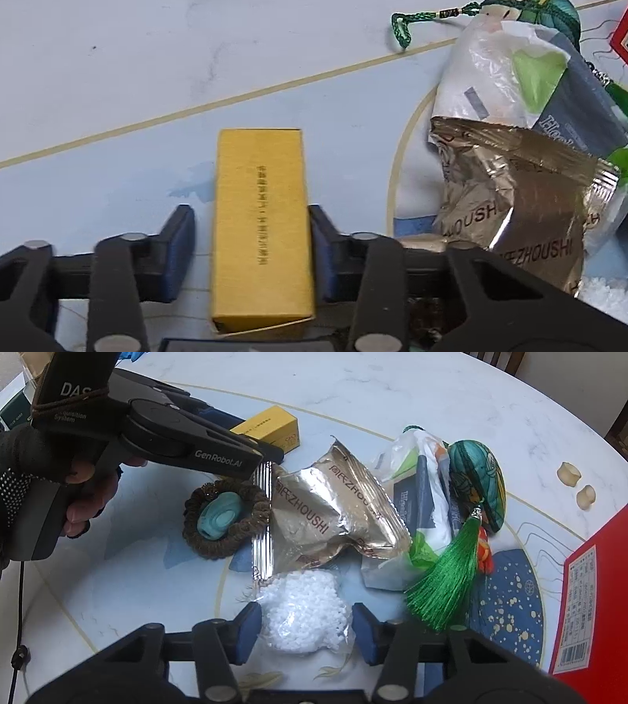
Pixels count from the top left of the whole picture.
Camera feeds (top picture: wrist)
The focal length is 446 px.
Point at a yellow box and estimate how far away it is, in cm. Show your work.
Pixel: (261, 231)
Edges: (212, 231), (310, 231)
Span in pixels = 310 - 212 = 98 px
Physical span ≈ 2.8 cm
Distance from the camera = focal length * physical span / span in pixels = 446 * 2.8 / 98 = 12.7 cm
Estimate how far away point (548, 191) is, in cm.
12.9
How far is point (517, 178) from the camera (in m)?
0.131
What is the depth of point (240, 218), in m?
0.129
